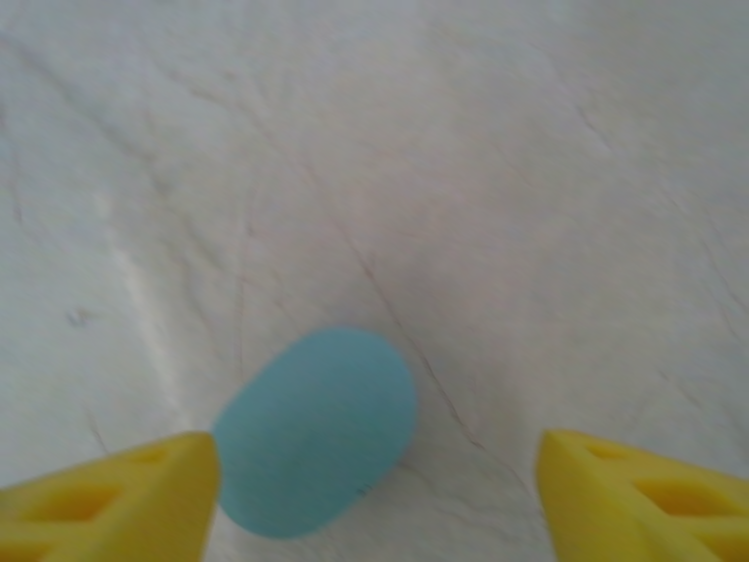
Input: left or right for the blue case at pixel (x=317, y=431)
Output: left
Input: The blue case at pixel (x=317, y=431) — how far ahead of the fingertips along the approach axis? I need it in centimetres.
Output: 1.8 cm
